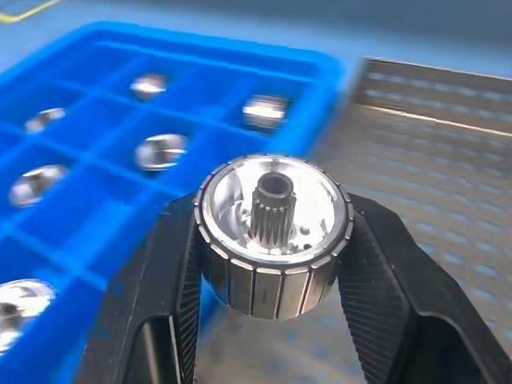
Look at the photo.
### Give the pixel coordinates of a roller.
(x=269, y=233)

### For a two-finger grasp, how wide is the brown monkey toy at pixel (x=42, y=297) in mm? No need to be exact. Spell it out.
no brown monkey toy in this image

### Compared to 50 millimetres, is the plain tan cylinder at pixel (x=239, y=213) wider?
not found

